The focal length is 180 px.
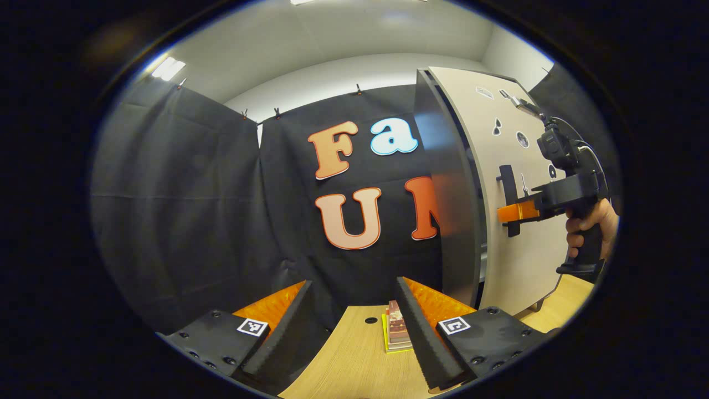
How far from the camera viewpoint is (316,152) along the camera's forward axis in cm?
86.0

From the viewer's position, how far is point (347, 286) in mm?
810

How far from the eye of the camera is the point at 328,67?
1.08 meters

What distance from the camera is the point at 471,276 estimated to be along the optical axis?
0.32 meters

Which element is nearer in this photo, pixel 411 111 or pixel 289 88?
pixel 411 111

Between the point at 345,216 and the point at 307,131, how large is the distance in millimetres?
570

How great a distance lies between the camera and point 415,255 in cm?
71.8

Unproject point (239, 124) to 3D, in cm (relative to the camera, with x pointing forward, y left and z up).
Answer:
(72.8, 62.3, 47.2)

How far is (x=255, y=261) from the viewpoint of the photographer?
0.68m

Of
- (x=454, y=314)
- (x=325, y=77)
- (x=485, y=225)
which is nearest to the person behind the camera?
(x=454, y=314)

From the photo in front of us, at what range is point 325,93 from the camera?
100.3 cm

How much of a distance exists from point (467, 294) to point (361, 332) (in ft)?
1.59

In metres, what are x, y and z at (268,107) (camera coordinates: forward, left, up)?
(1.069, 0.651, 0.819)

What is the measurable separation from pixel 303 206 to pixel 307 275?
0.41 m

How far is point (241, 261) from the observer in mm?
608

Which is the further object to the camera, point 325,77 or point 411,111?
point 325,77

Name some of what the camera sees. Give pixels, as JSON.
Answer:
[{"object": "table", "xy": [354, 366]}]

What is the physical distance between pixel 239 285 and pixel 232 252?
0.17 m
